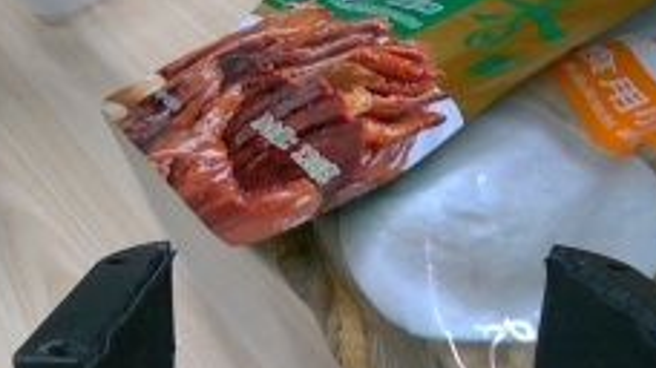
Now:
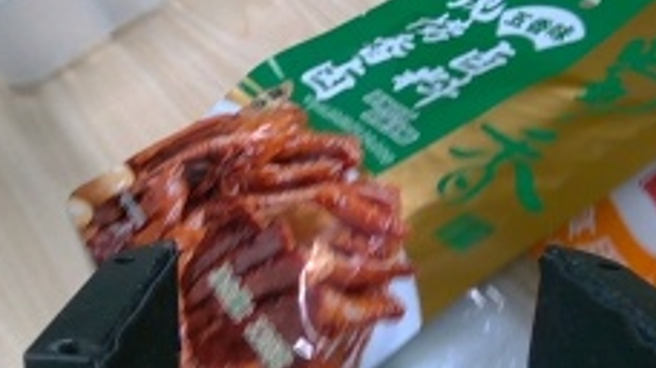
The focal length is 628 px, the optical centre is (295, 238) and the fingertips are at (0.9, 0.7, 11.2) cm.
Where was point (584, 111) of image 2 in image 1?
out of view
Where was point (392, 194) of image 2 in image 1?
[422, 50]
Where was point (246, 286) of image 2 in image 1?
[288, 125]
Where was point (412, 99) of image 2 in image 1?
out of view
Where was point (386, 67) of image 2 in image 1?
out of view
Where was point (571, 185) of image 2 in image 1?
[588, 20]
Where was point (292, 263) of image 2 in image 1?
[331, 103]
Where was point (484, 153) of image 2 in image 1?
[506, 15]
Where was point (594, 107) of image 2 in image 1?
out of view
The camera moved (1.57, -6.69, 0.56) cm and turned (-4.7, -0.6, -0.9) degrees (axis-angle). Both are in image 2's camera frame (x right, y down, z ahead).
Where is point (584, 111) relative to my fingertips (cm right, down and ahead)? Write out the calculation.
Same point in image 1: out of view, so can't triangulate
Depth ≈ 20.5 cm
Right of the camera = (x - centre x) · depth / focal length = (584 - 295) · 20.5 / 628 = 9.4 cm
Down from the camera = (y - centre y) · depth / focal length = (111 - 238) · 20.5 / 628 = -4.1 cm
From the fingertips = (right, down, depth) - fingertips = (9.4, -4.1, 20.5) - (0.9, 0.7, 11.2) = (8.5, -4.8, 9.3) cm
Between the fingers? no
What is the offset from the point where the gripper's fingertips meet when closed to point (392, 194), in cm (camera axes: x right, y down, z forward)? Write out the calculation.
Same point in image 1: (422, 50)
Lens distortion: small
Corrected for the turn = (422, 50) rotated by (4.7, 0.6, 0.9) degrees = (436, -6)
Shift in y = -6 - 194 = -200 px
Pixels from centre = -6 - 238 = -244 px
Depth = (focal length · move down - pixels from centre · move ahead) / shift = (628 · (-6.69) - (-244) · 0.56) / (-200) = (-4201.32 - (-136.64)) / (-200) = -4064.68 / (-200) = 20.3 cm
Right of the camera = (x - centre x) · depth / focal length = (392 - 295) · 20.3 / 628 = 3.1 cm
Down from the camera = (y - centre y) · depth / focal length = (194 - 238) · 20.3 / 628 = -1.4 cm
From the fingertips = (right, down, depth) - fingertips = (3.1, -1.4, 20.3) - (0.9, 0.7, 11.2) = (2.2, -2.1, 9.1) cm
Between the fingers? no
